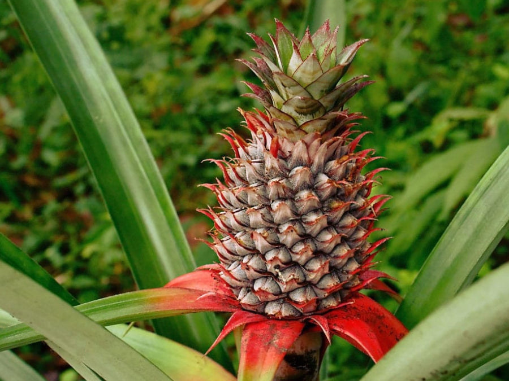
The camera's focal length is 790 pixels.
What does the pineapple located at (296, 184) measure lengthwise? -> The longest visible dimension of the pineapple located at (296, 184) is 18.7 centimetres.
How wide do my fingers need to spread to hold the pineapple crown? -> The pineapple crown is approximately 7.7 centimetres in width.
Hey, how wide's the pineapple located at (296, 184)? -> The true width of the pineapple located at (296, 184) is 11.6 centimetres.
